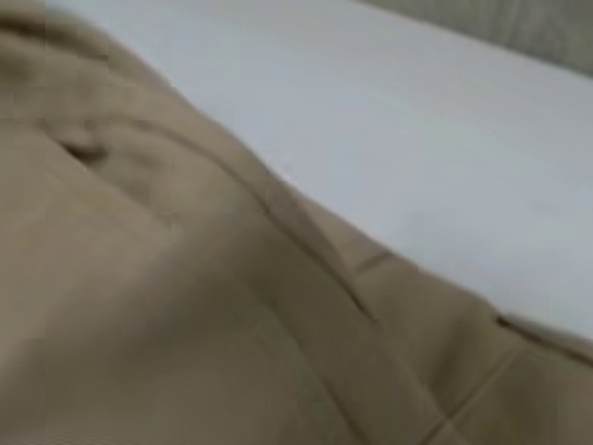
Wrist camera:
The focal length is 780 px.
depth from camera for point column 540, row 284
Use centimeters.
33.4cm
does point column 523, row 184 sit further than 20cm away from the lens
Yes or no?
Yes
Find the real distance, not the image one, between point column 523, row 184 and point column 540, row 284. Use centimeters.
9.4cm
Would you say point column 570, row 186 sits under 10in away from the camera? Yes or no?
No
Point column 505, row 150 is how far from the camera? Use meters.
0.451m
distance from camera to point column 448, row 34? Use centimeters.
65.3cm
